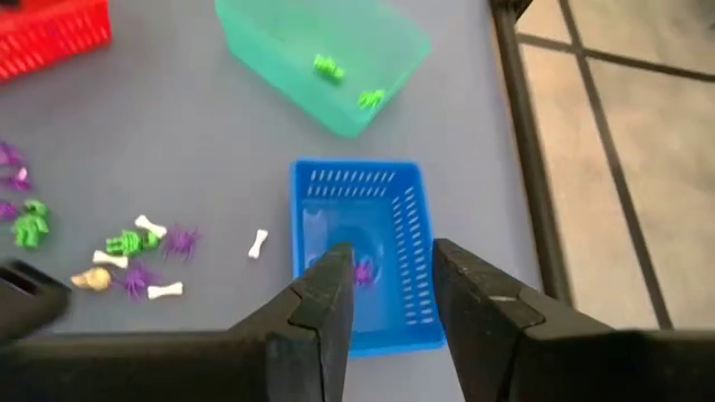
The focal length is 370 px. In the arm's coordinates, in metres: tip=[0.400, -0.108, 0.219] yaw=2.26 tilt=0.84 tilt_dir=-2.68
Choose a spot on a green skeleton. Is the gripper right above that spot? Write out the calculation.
Green skeleton: pixel (30, 228)
Spot straight below the gripper: (304, 333)
Error right in the image ~ -0.210 m
Error up in the image ~ 0.066 m
Image right, in the arm's axes = (cos(yaw), sin(yaw)) = (cos(2.26), sin(2.26)) = (-0.636, 0.772)
Image up, in the arm's axes = (-sin(yaw), cos(yaw)) = (-0.772, -0.636)
Move = error right * image right + error up * image up = -0.210 * (-0.636, 0.772) + 0.066 * (-0.772, -0.636) = (0.083, -0.204) m
Goal = tip + move = (0.400, -0.108) + (0.083, -0.204) = (0.483, -0.312) m
Distance to move = sqrt(0.083**2 + (-0.204)**2) = 0.220 m
Lined up (within 0.02 m)? 0.220 >= 0.02, so no
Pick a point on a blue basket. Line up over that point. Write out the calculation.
Blue basket: pixel (359, 201)
Spot straight below the gripper: (304, 333)
Error right in the image ~ 0.044 m
Error up in the image ~ 0.121 m
Image right, in the arm's axes = (cos(yaw), sin(yaw)) = (cos(2.26), sin(2.26)) = (-0.636, 0.772)
Image up, in the arm's axes = (-sin(yaw), cos(yaw)) = (-0.772, -0.636)
Move = error right * image right + error up * image up = 0.044 * (-0.636, 0.772) + 0.121 * (-0.772, -0.636) = (-0.121, -0.043) m
Goal = tip + move = (0.400, -0.108) + (-0.121, -0.043) = (0.279, -0.151) m
Distance to move = sqrt((-0.121)**2 + (-0.043)**2) = 0.128 m
Lined up to begin with (within 0.02 m)? 0.128 >= 0.02, so no
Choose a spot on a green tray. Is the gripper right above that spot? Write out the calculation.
Green tray: pixel (282, 31)
Spot straight below the gripper: (304, 333)
Error right in the image ~ -0.048 m
Error up in the image ~ 0.319 m
Image right, in the arm's axes = (cos(yaw), sin(yaw)) = (cos(2.26), sin(2.26)) = (-0.636, 0.772)
Image up, in the arm's axes = (-sin(yaw), cos(yaw)) = (-0.772, -0.636)
Move = error right * image right + error up * image up = -0.048 * (-0.636, 0.772) + 0.319 * (-0.772, -0.636) = (-0.216, -0.240) m
Goal = tip + move = (0.400, -0.108) + (-0.216, -0.240) = (0.184, -0.348) m
Distance to move = sqrt((-0.216)**2 + (-0.240)**2) = 0.323 m
Lined up (within 0.02 m)? 0.323 >= 0.02, so no
